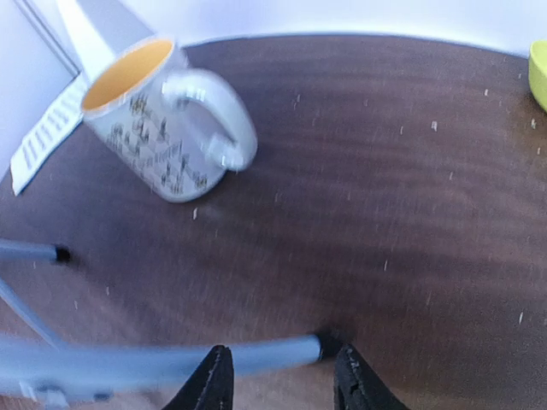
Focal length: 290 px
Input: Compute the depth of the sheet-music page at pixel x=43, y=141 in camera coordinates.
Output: 436 mm.
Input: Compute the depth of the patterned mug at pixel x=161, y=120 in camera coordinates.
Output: 176 mm.
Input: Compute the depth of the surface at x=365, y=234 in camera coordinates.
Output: 197 mm.
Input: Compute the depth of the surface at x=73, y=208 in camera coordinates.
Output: 301 mm.
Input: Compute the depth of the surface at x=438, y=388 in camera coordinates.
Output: 134 mm.
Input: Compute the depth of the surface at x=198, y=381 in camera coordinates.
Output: 68 mm.
